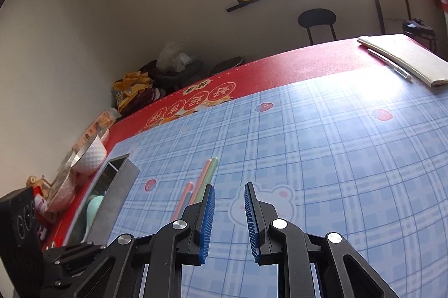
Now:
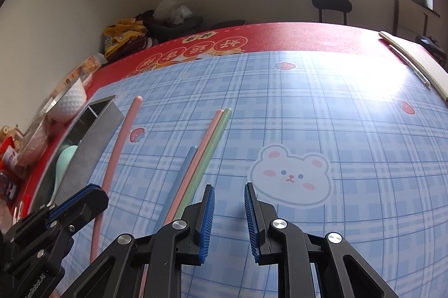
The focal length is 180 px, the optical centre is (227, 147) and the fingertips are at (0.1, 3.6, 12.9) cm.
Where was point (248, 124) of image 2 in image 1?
[231, 168]
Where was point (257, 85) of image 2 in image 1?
[240, 131]
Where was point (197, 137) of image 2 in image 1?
[193, 184]
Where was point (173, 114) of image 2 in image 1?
[176, 166]
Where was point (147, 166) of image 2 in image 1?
[159, 209]
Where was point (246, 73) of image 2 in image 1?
[232, 121]
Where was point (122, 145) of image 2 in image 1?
[139, 194]
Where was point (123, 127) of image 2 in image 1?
[139, 179]
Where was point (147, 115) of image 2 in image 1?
[157, 168]
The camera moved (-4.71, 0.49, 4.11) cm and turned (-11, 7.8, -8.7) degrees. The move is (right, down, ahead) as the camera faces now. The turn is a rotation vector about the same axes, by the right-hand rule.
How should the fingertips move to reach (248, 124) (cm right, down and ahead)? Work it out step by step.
Match in image 1: (231, 168)
Lens distortion: small
With the camera's turn undone = (231, 168) rotated by (11, -7.8, 8.7) degrees = (206, 132)
Parallax in x = 206 - 248 = -42 px
Pixels from centre = 206 - 227 = -21 px
Depth = (focal length × move right - pixels from centre × move ahead) / parallax = (180 × (-4.71) - (-21) × 4.11) / (-42) = (-847.8 - (-86.31)) / (-42) = -761.49 / (-42) = 18.1 cm
Right of the camera = (x - centre x) × depth / focal length = (248 - 227) × 18.1 / 180 = 2.1 cm
Down from the camera = (y - centre y) × depth / focal length = (124 - 147) × 18.1 / 180 = -2.3 cm
From the fingertips = (right, down, depth) - fingertips = (2.1, -2.3, 18.1) - (0.1, 3.6, 12.9) = (2.0, -5.9, 5.2) cm
Would the fingertips close on that exact spot? no
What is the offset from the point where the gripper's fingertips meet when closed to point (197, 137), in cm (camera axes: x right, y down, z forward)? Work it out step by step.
Match in image 1: (193, 184)
Lens distortion: small
With the camera's turn undone = (193, 184) rotated by (11, -7.8, 8.7) degrees = (165, 142)
Parallax in x = 165 - 197 = -32 px
Pixels from centre = 165 - 227 = -62 px
Depth = (focal length × move right - pixels from centre × move ahead) / parallax = (180 × (-4.71) - (-62) × 4.11) / (-32) = (-847.8 - (-254.82)) / (-32) = -592.98 / (-32) = 18.5 cm
Right of the camera = (x - centre x) × depth / focal length = (197 - 227) × 18.5 / 180 = -3.1 cm
Down from the camera = (y - centre y) × depth / focal length = (137 - 147) × 18.5 / 180 = -1.0 cm
From the fingertips = (right, down, depth) - fingertips = (-3.1, -1.0, 18.5) - (0.1, 3.6, 12.9) = (-3.2, -4.6, 5.6) cm
Would the fingertips close on that exact spot? no
